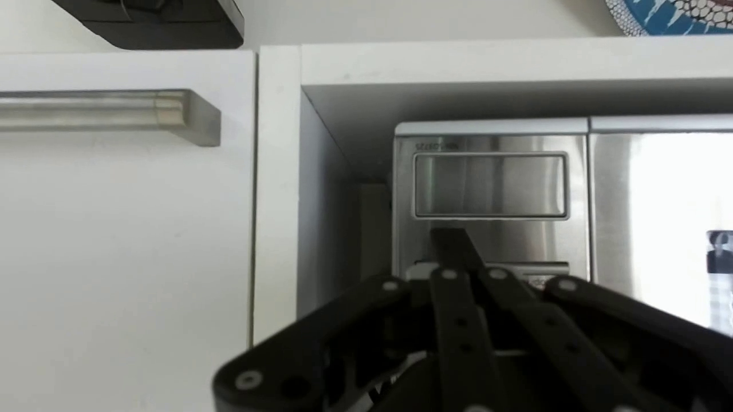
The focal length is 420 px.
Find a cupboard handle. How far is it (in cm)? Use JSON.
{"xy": [95, 110], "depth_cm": 15.7}
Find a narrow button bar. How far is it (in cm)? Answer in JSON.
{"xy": [529, 268], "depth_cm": 18.8}
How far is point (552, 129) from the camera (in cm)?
19.1
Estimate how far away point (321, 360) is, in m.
0.093
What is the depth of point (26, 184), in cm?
19.0
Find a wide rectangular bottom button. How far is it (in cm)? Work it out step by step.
Pixel: (490, 185)
Opposite edges: (413, 186), (566, 185)
Size in the image = sqrt((566 - 413)^2 + (186 - 185)^2) = 153 px
Physical size ≈ 6.9 cm
Depth = focal length * physical size / size in the image = 420 * 6.9 / 153 = 18.9 cm
